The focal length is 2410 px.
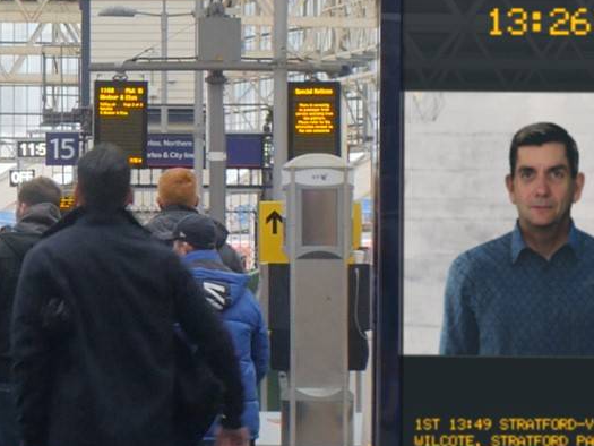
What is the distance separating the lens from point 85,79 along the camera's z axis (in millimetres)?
40429

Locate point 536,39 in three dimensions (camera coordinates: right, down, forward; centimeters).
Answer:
(74, -56, 754)

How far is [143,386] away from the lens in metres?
7.11

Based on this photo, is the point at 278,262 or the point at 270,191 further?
the point at 270,191

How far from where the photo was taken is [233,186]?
37879 mm

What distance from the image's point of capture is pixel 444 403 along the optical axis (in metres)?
7.46

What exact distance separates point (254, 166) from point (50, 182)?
24.0m

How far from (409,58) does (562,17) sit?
501mm

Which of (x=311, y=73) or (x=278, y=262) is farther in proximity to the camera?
(x=311, y=73)

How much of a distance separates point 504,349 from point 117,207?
1.27 m

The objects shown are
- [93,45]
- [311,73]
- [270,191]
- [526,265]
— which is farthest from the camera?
[93,45]

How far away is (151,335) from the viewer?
714 cm

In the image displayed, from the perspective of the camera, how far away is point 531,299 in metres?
7.45

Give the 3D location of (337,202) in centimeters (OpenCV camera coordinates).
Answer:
(30, -15, 1789)

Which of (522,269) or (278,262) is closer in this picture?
(522,269)

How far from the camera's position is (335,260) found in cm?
1793

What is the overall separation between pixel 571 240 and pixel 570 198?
0.13 meters

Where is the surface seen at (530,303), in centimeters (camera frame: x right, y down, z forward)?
(71, 25, 745)

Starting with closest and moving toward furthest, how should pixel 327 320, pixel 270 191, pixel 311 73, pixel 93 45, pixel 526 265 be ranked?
pixel 526 265, pixel 327 320, pixel 311 73, pixel 270 191, pixel 93 45

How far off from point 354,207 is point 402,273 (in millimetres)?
11969

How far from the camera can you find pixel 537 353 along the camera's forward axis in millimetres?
7468

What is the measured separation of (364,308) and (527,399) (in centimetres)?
1067

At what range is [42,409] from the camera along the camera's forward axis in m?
7.06
